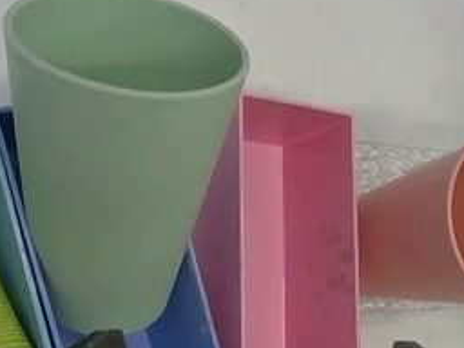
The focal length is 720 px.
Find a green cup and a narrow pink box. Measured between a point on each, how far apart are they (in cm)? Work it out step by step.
Green cup: pixel (131, 162), depth ≈ 24.4 cm
Narrow pink box: pixel (276, 243), depth ≈ 43.5 cm
Gap across the image ≈ 5.3 cm
Depth gap = 43.5 - 24.4 = 19.1 cm
Straight-line distance = √(gap across the image² + depth gap²) = √(5.3² + 19.1²) = 19.8 cm
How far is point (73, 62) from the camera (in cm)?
29.1
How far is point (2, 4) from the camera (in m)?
0.363
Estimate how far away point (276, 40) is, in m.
0.457
